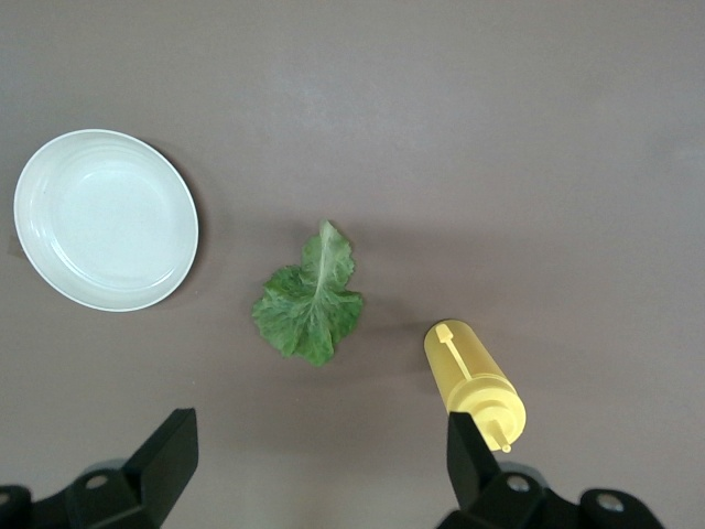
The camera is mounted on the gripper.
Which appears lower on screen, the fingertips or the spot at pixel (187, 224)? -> The fingertips are lower in the photo.
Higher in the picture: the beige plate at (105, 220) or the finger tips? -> In the picture, the beige plate at (105, 220) appears higher than the finger tips.
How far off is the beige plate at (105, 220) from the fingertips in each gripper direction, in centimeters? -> Roughly 26.8 centimetres to the left, 7.4 centimetres up and 32.6 centimetres forward.
